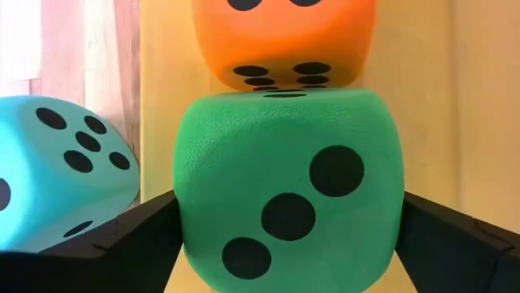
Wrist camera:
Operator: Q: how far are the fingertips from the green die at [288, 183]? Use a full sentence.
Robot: The green die at [288, 183] sits 2.9 centimeters from the gripper's fingertips.
